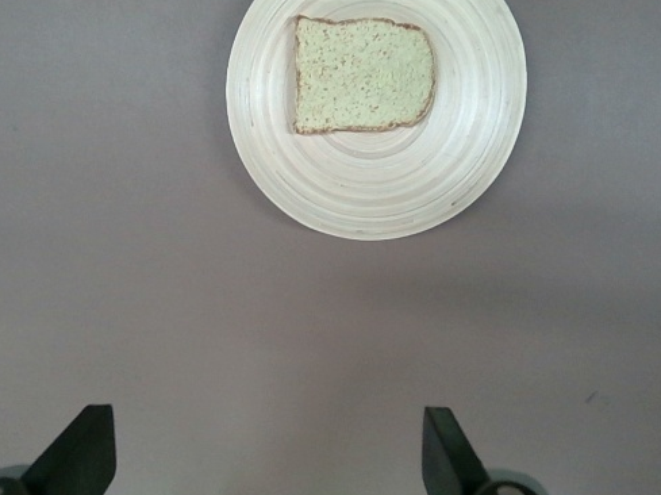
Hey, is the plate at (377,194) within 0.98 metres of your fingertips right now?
yes
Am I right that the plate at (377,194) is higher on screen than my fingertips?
yes
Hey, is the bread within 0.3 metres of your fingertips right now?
no
